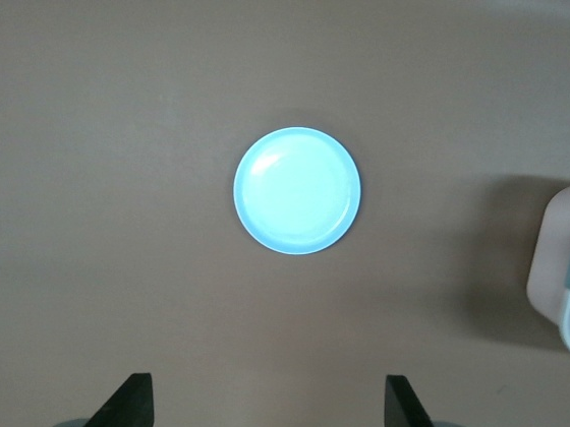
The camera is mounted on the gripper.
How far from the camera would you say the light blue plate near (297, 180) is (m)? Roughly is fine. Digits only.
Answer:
0.59
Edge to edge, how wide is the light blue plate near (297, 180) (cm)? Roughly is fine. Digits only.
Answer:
18
